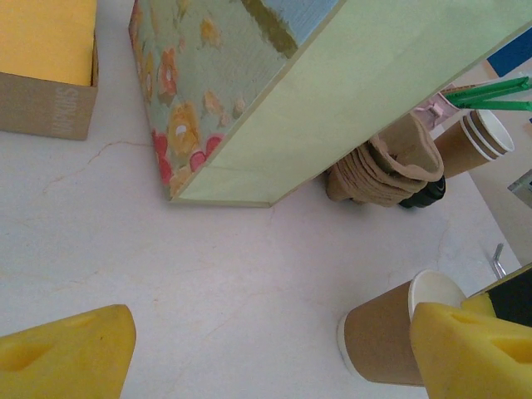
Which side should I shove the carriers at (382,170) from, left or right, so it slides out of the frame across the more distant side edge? right
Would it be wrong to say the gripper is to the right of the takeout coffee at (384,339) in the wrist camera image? yes
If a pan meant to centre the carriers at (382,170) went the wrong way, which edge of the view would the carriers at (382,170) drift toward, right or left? right
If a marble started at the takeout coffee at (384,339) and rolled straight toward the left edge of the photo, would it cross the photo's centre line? yes
